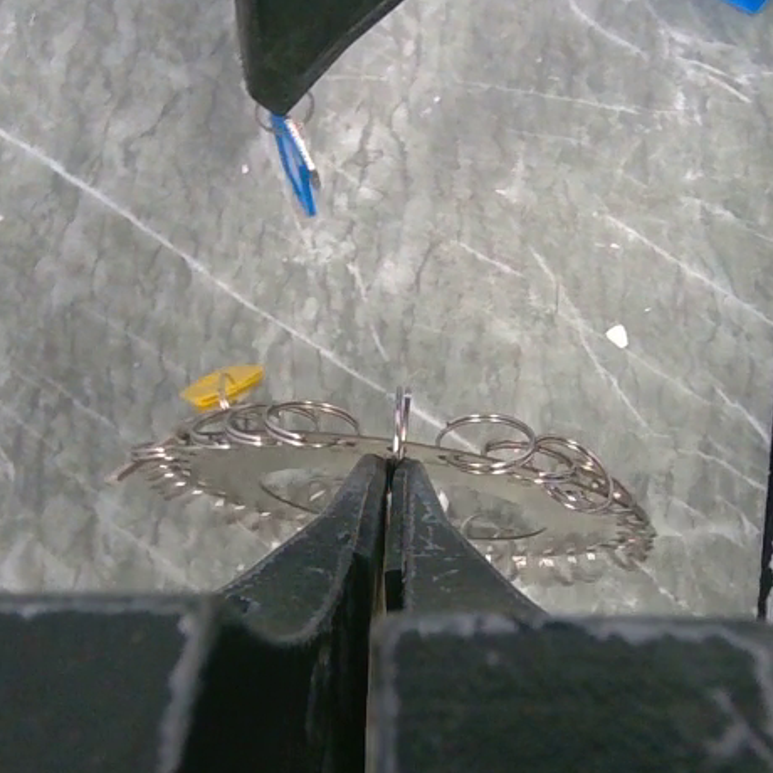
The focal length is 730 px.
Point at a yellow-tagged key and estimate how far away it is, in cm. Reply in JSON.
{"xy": [226, 383], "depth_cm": 29.8}
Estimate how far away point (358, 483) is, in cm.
12.2
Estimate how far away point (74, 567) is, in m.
0.275
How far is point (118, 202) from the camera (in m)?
0.317
